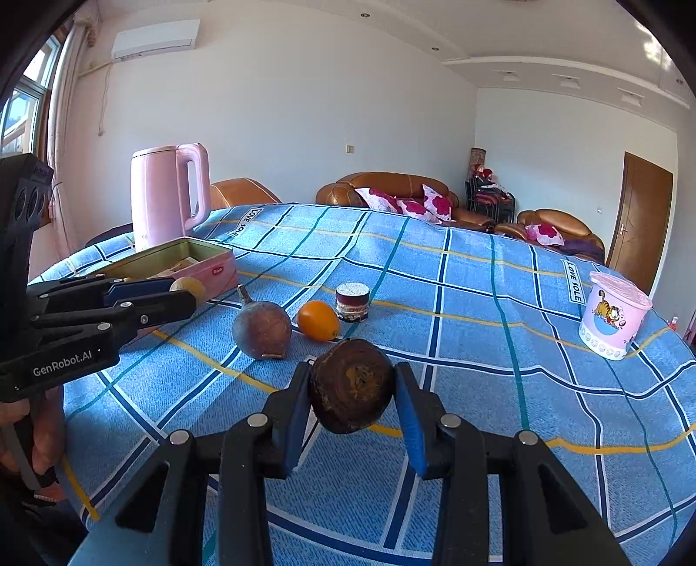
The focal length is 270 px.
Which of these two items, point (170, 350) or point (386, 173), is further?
point (386, 173)

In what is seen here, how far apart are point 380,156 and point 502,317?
121.28 inches

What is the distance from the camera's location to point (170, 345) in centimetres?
20.4

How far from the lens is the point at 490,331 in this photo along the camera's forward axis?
0.250m

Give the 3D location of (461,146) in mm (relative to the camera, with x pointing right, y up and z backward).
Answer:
(1772, 2459, -3505)

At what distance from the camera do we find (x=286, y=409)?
0.265 feet

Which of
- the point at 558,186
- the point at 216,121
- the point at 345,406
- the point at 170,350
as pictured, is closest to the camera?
the point at 345,406

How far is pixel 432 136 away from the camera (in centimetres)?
311.3

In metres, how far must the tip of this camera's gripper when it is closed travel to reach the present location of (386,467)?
0.062

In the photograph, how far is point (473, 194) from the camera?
351.5cm

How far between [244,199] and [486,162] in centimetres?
409.7

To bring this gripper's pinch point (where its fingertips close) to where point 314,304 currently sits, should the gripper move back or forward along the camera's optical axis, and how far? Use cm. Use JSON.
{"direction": "forward", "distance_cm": 10.2}

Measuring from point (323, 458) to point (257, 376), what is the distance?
83 mm

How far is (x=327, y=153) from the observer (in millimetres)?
2461

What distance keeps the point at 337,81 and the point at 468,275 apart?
287.6cm

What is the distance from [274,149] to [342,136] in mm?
779

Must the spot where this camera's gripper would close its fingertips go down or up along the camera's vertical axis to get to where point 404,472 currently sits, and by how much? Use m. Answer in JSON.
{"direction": "down", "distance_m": 0.061}

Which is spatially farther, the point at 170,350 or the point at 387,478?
the point at 170,350

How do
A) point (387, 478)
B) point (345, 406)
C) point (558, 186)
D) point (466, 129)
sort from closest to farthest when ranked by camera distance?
point (345, 406), point (387, 478), point (558, 186), point (466, 129)

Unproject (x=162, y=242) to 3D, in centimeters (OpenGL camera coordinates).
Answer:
(-35.9, 10.9, -40.8)

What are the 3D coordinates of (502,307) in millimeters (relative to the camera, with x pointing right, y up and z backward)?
(188, -9, -295)

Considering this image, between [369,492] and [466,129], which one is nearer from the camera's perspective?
[369,492]

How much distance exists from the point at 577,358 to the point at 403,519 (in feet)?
0.838

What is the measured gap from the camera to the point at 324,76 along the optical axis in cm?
202.3

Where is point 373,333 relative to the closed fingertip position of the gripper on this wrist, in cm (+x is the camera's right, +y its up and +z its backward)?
(2.0, 0.5, -11.9)

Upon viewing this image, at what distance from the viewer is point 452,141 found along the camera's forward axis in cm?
335.4

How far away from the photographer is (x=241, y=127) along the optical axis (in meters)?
1.873
